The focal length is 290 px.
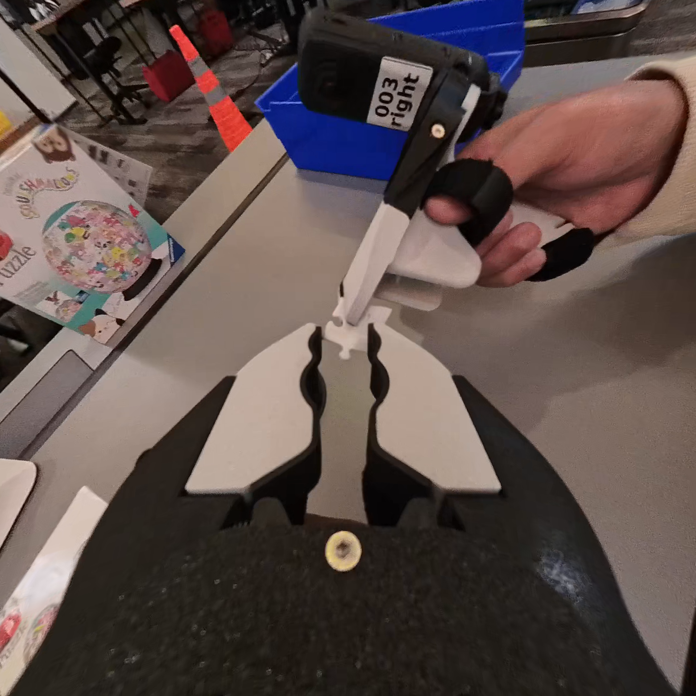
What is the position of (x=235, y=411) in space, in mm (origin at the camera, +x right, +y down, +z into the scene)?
(-31, 18, 81)

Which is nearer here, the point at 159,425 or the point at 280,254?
the point at 159,425

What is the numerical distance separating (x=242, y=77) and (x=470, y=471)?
162.90 inches

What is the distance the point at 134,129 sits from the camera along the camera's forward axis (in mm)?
3245

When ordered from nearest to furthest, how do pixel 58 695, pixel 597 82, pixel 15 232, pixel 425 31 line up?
1. pixel 58 695
2. pixel 15 232
3. pixel 597 82
4. pixel 425 31

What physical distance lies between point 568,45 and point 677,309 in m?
1.374

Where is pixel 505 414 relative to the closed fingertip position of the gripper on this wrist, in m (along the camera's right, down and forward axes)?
(0.125, 0.062, 0.086)

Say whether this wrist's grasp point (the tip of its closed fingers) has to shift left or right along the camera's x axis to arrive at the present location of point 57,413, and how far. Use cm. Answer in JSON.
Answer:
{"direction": "left", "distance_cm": 38.8}

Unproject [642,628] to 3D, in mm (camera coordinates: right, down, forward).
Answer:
(161, 153, 160)

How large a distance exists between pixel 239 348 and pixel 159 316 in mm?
170

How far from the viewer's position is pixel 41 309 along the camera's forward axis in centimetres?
36.2

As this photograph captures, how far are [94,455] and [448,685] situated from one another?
0.437m

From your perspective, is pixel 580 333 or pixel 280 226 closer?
pixel 580 333

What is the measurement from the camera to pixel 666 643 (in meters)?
0.155

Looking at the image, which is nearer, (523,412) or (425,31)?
(523,412)

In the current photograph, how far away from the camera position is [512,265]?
0.574 feet

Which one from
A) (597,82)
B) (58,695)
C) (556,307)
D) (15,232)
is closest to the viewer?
(58,695)

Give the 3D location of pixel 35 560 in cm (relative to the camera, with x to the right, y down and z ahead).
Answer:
(-31.6, 21.5, 29.5)

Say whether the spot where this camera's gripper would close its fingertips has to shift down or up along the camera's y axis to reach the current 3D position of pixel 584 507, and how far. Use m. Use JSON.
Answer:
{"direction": "down", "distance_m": 0.113}

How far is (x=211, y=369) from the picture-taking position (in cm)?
34.5

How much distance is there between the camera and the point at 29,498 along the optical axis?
33.6 centimetres

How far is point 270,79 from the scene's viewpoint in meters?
2.666

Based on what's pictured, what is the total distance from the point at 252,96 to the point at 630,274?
3406 mm

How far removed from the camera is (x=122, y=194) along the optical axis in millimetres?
395

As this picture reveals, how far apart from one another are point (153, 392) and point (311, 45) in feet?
1.201

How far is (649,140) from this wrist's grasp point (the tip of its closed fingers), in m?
0.171

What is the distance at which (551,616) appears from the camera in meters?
0.042
